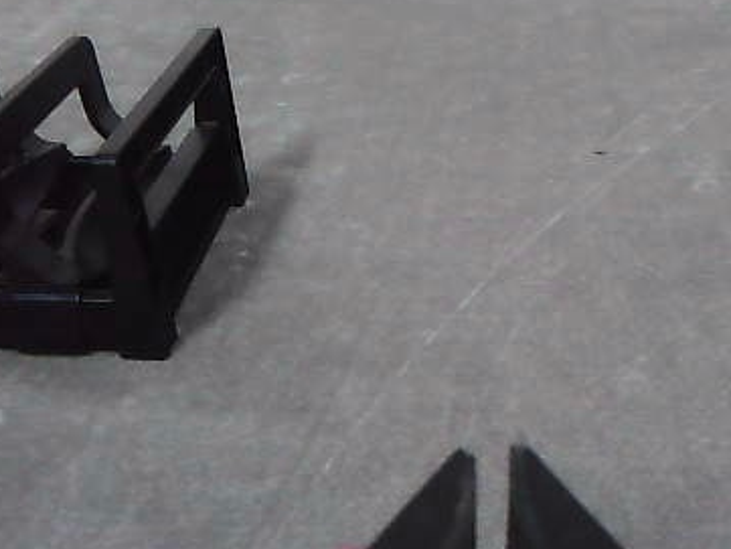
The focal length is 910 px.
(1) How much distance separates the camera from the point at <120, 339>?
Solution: 33.4 centimeters.
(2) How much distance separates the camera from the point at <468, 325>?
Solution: 33.6 centimeters.
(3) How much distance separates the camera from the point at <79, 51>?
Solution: 38.4 centimeters.
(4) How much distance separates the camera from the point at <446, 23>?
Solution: 60.3 centimeters.
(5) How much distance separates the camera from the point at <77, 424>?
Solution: 31.0 centimeters.
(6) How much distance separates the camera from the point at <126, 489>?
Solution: 28.5 centimeters.
